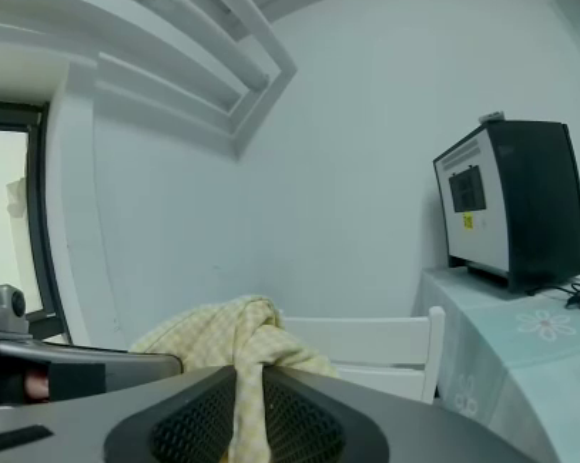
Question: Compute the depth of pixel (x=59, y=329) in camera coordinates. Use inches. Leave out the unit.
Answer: 17.3

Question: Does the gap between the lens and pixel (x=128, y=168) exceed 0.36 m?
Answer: yes

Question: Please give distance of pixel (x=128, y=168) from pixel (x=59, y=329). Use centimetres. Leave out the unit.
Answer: 66.6

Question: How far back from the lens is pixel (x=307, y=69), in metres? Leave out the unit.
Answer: 1.196

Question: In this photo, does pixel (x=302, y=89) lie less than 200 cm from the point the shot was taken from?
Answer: yes

